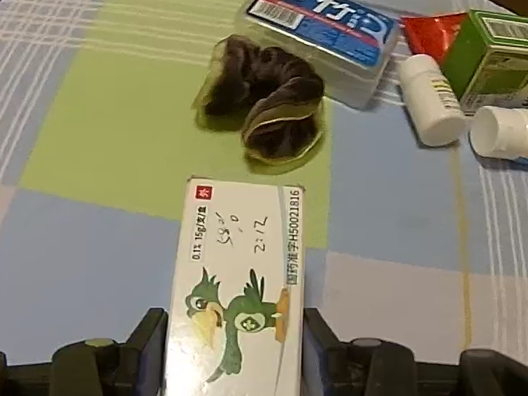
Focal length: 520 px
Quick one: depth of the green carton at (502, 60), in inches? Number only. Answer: 9.7
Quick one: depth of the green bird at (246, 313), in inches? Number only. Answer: 5.5
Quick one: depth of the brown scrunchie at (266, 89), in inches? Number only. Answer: 9.8
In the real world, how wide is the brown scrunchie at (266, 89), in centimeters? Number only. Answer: 6.1
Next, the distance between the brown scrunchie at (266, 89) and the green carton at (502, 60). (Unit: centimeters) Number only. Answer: 12.9
